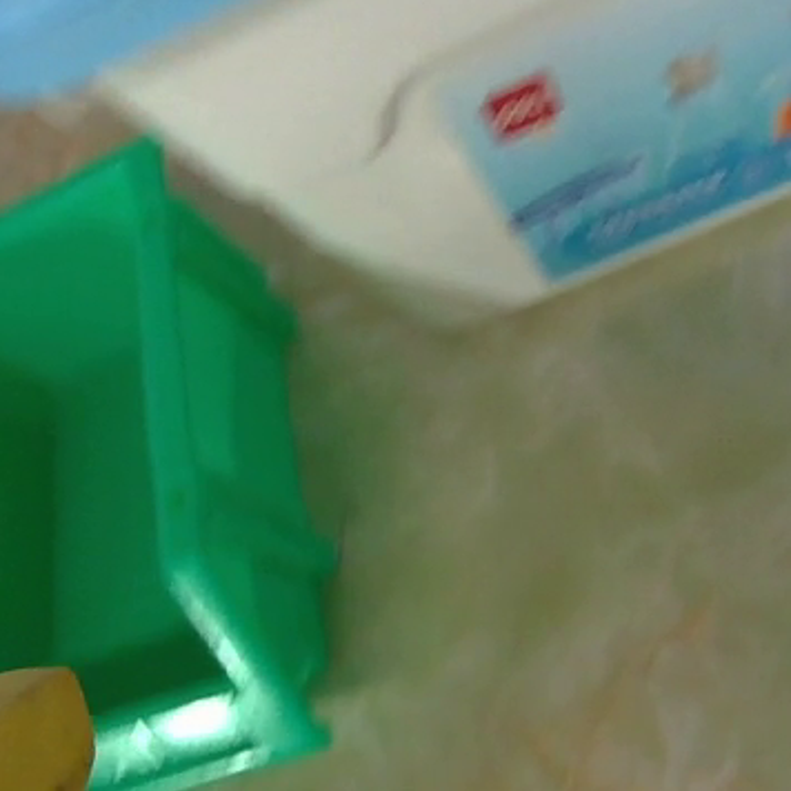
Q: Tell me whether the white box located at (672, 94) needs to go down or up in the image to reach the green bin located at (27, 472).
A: Down.
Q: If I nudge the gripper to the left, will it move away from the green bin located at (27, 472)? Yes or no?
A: No.
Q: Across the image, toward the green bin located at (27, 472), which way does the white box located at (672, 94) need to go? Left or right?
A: Left.
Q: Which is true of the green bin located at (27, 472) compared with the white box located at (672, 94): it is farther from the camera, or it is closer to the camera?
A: Farther.
